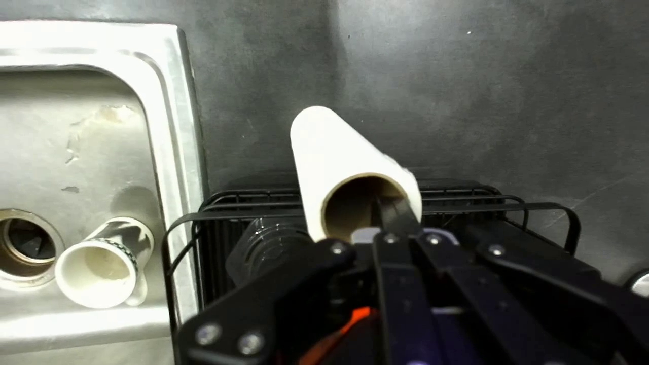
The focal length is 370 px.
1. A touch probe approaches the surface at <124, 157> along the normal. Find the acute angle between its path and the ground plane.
Approximately 86 degrees
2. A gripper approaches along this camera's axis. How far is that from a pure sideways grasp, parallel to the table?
Approximately 70 degrees
